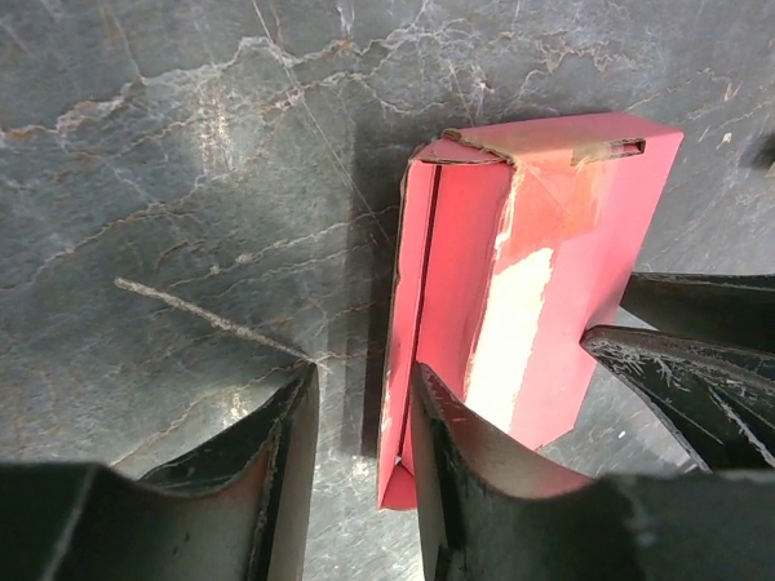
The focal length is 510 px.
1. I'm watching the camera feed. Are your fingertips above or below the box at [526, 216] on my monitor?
Below
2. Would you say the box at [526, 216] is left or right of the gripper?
Right
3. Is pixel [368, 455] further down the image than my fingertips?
Yes
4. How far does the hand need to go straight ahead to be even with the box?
About 1.8 centimetres
